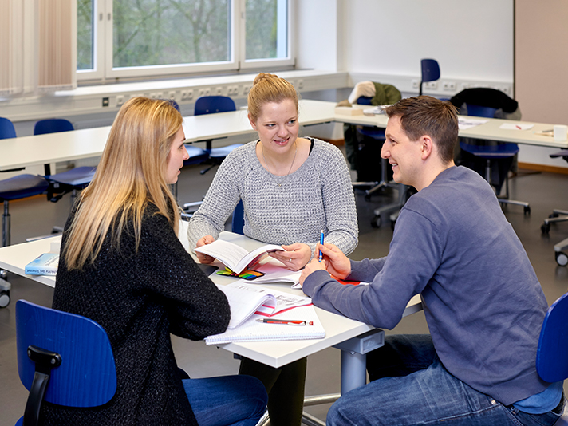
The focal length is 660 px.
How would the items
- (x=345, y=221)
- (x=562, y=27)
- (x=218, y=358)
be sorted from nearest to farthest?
(x=345, y=221) → (x=218, y=358) → (x=562, y=27)

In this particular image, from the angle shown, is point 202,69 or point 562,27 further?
point 202,69

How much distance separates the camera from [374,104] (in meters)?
6.00

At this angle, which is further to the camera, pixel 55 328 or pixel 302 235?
pixel 302 235

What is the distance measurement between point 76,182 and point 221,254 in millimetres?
2478

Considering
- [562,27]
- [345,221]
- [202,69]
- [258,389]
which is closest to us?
[258,389]

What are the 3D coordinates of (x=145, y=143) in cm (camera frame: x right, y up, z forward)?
(-32, 16, 151)

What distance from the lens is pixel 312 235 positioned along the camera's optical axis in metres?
2.35

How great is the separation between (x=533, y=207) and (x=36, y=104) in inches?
168

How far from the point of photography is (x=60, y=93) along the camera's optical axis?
570 cm

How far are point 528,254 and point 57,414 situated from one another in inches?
138

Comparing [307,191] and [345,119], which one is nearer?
[307,191]

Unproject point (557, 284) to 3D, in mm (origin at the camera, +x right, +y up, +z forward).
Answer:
(1557, -407, 3793)

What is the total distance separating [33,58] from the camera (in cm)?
554

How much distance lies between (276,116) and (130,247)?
3.19 ft

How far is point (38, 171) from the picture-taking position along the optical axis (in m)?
5.86

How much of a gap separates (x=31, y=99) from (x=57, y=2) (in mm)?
847

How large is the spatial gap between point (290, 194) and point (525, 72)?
16.5ft

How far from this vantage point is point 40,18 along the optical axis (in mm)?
5475

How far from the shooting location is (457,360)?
1540 mm

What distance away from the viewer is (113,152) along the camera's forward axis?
152 centimetres

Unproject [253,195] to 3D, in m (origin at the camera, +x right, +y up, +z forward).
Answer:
(-0.11, 0.06, 2.35)

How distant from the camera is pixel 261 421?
1.93m
